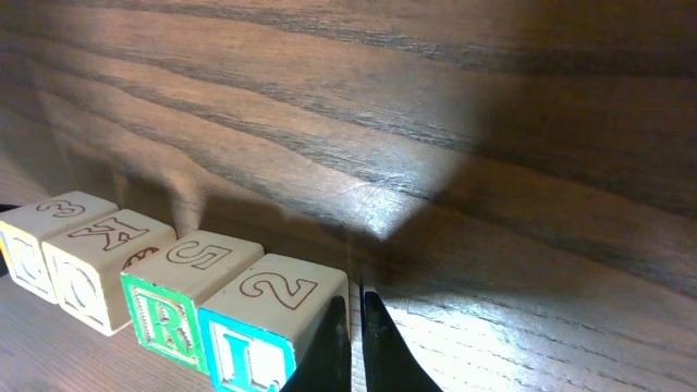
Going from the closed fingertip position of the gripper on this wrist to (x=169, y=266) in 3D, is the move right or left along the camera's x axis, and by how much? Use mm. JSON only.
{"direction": "left", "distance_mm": 52}

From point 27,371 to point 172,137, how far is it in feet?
0.963

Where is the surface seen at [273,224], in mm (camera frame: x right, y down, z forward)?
(-22, 10, 110)

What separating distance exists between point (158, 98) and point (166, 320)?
6.9cm

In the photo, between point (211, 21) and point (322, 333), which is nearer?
point (322, 333)

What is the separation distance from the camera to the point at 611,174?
0.068 m

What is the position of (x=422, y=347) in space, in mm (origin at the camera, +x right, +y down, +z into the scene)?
(22, 44, 101)

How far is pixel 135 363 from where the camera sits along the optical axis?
0.615 feet

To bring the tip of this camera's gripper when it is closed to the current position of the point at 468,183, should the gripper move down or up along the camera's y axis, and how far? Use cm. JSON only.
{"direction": "up", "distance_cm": 3.7}

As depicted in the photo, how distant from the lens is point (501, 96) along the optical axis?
0.072 meters

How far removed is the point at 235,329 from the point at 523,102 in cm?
8.1

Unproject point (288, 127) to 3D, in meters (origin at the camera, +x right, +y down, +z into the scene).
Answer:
(-0.015, -0.018, 0.096)

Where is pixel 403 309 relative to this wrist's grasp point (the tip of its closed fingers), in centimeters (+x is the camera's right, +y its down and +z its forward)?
(1.7, -0.2, 0.5)

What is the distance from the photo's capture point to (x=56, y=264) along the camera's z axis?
11.8cm

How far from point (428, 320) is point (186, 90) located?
0.098m

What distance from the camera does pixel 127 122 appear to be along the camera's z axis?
0.124 metres

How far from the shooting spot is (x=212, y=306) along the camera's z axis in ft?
0.290

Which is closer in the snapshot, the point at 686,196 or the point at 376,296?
the point at 686,196

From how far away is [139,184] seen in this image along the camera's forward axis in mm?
133

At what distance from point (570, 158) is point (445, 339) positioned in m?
0.057

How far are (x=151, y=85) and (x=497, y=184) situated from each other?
107 millimetres

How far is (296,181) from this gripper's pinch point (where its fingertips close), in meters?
0.041

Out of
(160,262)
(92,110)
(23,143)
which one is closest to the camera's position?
(160,262)

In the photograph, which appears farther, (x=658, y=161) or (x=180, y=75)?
(x=180, y=75)

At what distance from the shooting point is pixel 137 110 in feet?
0.393

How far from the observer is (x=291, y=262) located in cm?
10.7

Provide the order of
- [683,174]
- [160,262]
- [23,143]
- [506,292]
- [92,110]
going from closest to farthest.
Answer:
[683,174] → [506,292] → [160,262] → [92,110] → [23,143]
